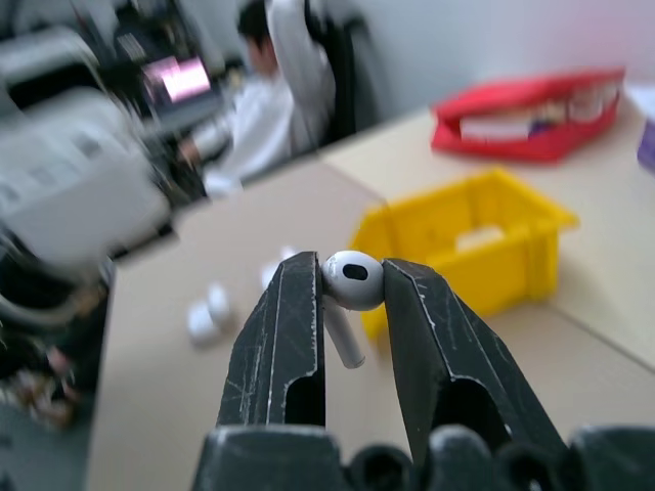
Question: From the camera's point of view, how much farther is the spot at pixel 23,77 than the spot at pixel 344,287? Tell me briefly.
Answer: My estimate is 64 mm.

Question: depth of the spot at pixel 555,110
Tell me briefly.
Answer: Maybe 517 mm.

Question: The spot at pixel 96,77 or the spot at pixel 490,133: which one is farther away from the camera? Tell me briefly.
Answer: The spot at pixel 490,133 is deeper.

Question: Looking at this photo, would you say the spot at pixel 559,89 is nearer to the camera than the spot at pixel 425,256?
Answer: no

